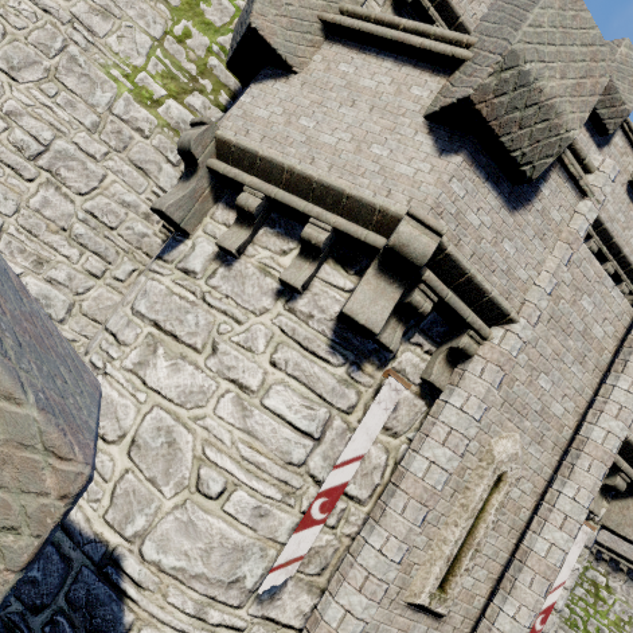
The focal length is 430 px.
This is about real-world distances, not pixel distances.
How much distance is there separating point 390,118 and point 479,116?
1106 mm

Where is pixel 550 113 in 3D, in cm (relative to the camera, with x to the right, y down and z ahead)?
(263, -228, 483)

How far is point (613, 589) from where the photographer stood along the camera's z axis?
24.4 metres

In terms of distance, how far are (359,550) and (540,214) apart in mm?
4831

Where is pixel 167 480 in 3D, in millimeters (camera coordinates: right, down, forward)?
(-1728, 1902, 4978)

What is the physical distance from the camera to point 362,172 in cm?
519

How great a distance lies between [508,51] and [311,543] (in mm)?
5761

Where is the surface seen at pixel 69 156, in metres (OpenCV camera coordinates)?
(-3.80, -2.45, 6.66)

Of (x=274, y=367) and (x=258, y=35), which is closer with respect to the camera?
(x=274, y=367)

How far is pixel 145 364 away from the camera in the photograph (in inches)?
218

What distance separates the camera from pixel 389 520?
5.14 meters

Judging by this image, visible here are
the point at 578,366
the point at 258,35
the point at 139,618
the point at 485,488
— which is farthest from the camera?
the point at 578,366

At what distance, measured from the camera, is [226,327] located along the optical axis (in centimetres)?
546

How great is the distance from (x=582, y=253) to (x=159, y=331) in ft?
21.2

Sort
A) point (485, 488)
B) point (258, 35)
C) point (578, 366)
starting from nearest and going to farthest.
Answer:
point (258, 35) → point (485, 488) → point (578, 366)

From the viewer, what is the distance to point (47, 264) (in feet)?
21.9

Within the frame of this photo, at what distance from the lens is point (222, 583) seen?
4788mm

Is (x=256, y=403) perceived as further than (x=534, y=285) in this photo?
No

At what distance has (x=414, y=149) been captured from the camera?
16.9ft

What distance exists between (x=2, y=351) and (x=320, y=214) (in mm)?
4134

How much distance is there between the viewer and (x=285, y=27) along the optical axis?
5779 millimetres

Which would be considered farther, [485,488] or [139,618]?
[485,488]

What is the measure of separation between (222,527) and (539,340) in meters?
5.17
